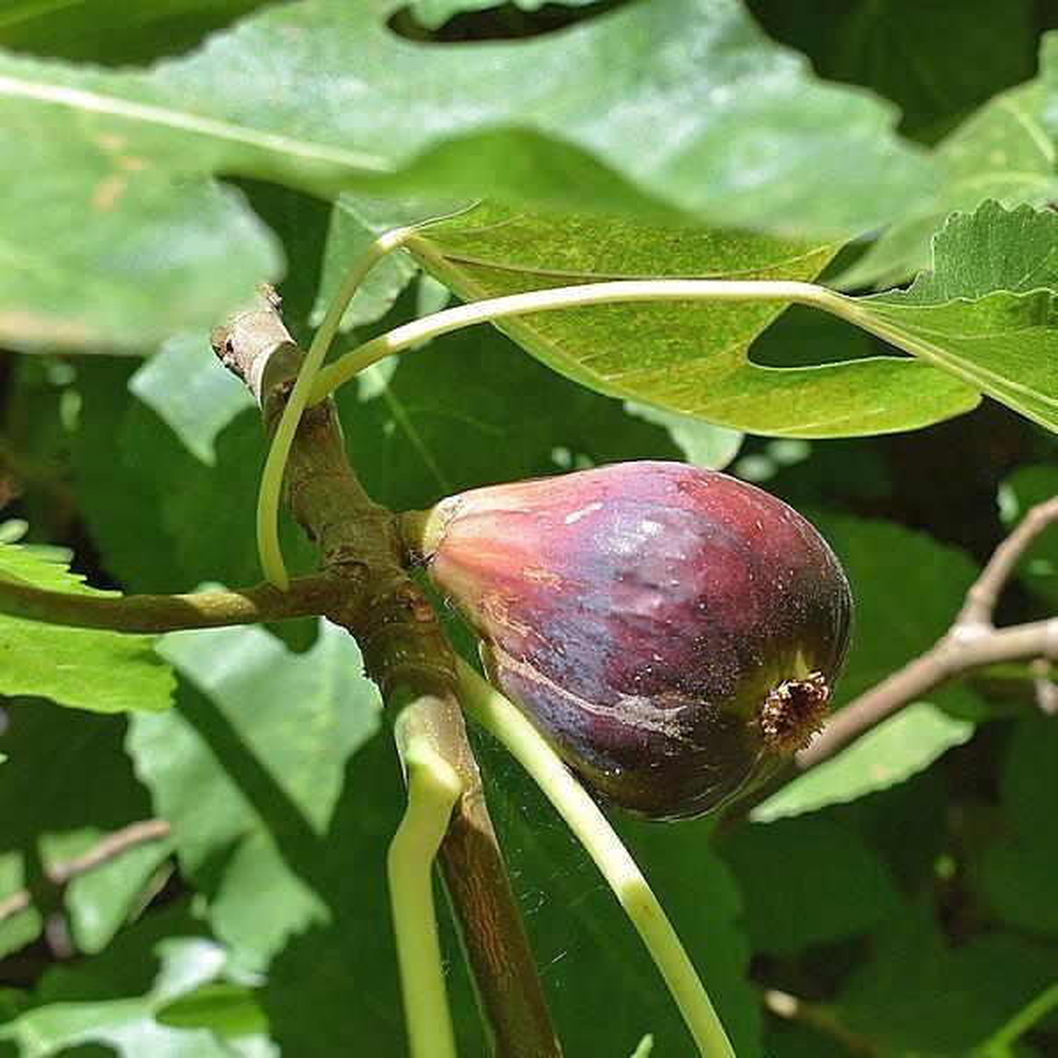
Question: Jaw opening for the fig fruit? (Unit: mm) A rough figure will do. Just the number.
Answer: 44

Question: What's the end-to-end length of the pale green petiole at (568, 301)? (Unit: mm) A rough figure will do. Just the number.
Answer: 72

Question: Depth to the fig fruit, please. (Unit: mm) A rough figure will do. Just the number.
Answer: 326

